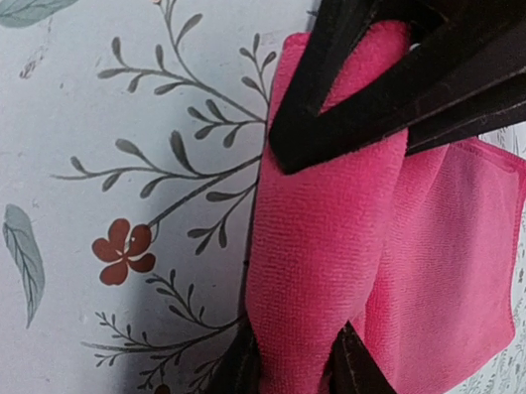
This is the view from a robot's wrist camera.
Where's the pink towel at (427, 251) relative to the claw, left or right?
Right, judging by the image.

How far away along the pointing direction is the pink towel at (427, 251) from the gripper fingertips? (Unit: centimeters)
About 4.7 cm, forward only.

